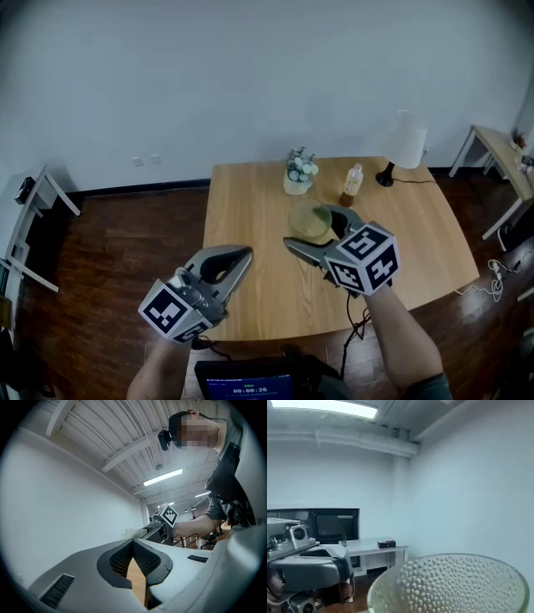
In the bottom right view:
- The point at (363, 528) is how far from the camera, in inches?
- Around 116.2 inches.
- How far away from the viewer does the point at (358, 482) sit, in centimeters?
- Its depth is about 292.8 centimeters.
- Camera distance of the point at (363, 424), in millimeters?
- 2733 millimeters or so.
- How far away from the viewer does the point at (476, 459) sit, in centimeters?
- Close to 137.9 centimeters.
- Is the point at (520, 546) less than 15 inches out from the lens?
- No
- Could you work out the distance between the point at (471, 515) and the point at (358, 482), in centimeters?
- It comes to 218.5 centimeters.
